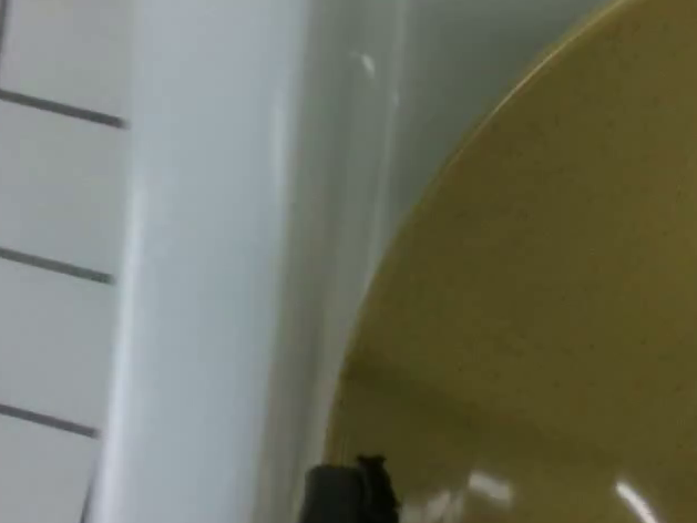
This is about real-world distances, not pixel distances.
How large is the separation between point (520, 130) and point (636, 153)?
2.5 cm

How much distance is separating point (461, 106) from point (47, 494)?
14.9 cm

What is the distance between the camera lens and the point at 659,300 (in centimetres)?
20.2

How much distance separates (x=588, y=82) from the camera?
0.176 m

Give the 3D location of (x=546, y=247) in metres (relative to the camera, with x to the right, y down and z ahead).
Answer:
(0.036, -0.002, 0.187)

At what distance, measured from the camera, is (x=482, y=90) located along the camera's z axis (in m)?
0.252

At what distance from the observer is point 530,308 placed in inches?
7.45

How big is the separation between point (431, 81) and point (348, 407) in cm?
10.8

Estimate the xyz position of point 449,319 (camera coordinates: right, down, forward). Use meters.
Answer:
(0.018, 0.010, 0.181)

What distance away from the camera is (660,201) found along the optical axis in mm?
192

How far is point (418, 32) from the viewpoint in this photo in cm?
25.2

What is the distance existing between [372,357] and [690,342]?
72 millimetres

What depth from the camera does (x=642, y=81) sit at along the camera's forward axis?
7.07 inches

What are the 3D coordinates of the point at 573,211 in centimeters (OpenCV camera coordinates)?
(4.1, -0.9, 18.6)

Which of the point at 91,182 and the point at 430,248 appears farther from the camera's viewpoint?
the point at 91,182

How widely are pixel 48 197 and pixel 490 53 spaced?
121mm

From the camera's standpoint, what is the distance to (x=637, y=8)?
173 mm

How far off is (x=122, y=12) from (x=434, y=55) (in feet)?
0.272

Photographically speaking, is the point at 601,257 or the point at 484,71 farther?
the point at 484,71

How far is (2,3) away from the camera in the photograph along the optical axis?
0.266 metres

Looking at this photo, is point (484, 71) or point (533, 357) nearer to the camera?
point (533, 357)
